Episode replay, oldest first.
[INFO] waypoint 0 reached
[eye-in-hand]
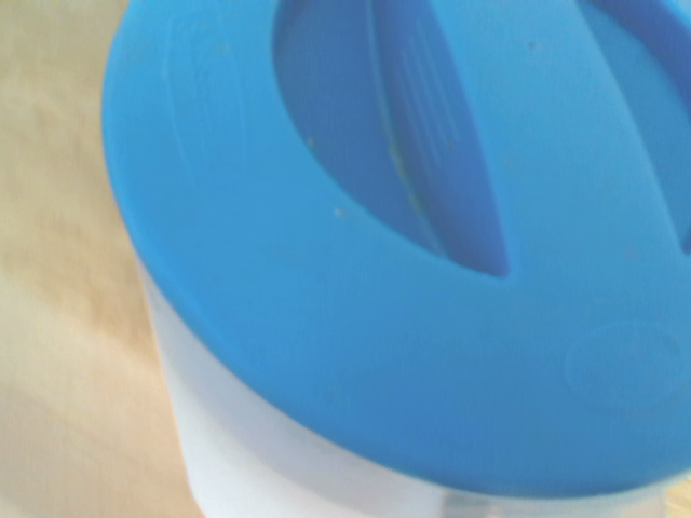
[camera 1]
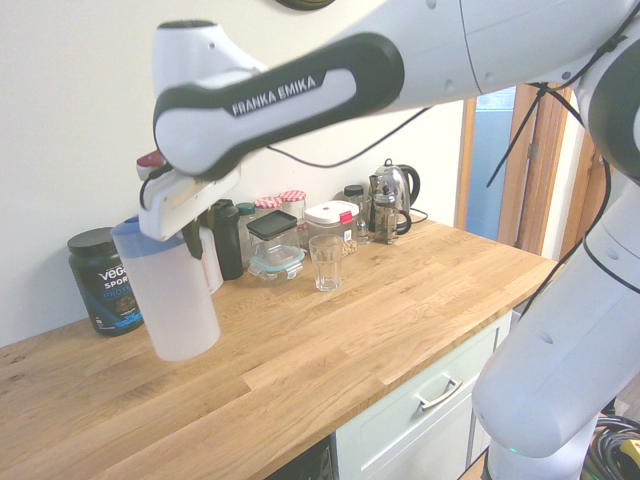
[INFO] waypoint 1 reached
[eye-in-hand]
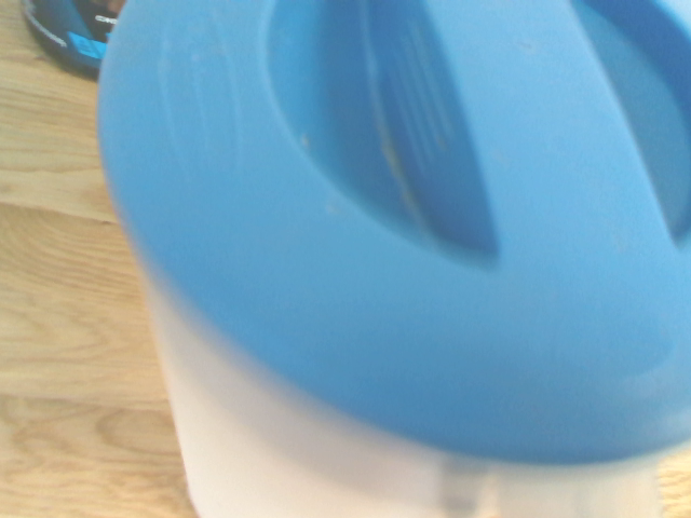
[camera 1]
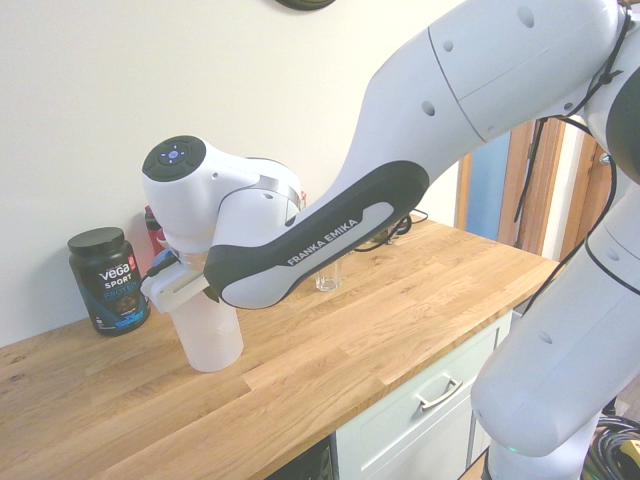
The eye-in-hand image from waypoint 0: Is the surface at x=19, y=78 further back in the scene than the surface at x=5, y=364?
yes
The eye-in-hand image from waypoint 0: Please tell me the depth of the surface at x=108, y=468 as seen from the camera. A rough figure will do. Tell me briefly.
36 centimeters from the camera.
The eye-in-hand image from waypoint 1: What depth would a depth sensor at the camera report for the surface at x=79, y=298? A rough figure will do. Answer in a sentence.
I'd estimate 33 centimeters.
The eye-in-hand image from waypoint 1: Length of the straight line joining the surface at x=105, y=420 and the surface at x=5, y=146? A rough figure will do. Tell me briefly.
roughly 16 centimeters
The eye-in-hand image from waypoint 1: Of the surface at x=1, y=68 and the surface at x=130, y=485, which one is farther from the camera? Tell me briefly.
Looks like the surface at x=1, y=68.
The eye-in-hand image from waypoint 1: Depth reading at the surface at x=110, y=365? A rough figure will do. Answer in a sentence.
It's 31 centimeters away.
